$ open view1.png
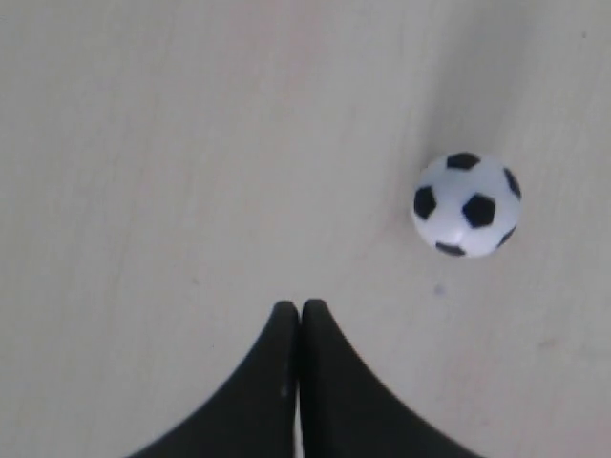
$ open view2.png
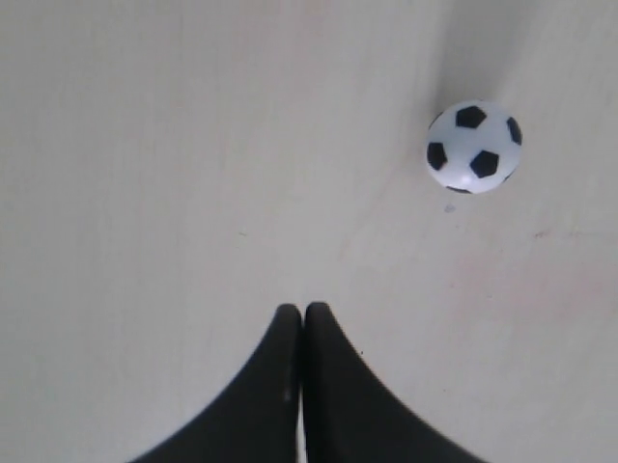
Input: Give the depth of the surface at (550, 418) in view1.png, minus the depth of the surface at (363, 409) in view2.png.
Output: 12.7 centimetres
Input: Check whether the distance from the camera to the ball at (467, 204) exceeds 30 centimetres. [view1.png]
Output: No
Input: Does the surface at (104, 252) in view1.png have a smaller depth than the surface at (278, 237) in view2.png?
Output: Yes
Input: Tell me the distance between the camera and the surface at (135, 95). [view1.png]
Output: 16.7 centimetres
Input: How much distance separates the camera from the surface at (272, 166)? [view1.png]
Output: 17.5 centimetres
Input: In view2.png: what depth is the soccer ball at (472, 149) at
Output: 16.9 centimetres
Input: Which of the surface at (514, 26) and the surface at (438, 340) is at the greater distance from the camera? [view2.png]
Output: The surface at (438, 340)
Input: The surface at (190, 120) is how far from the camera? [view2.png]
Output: 18.4 centimetres
